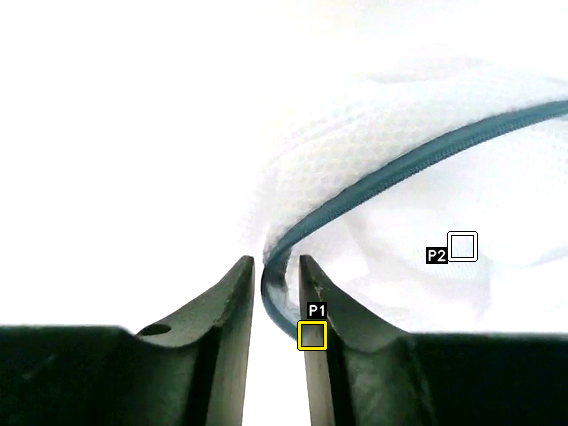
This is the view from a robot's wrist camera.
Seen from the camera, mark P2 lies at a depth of 0.19 meters.
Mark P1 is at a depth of 0.09 meters.
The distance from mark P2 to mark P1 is 0.13 meters.
